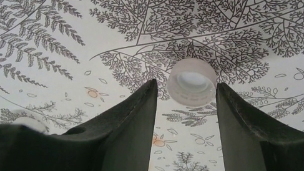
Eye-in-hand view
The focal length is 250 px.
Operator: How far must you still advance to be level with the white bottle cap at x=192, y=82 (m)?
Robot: 0.005 m from the fingertips.
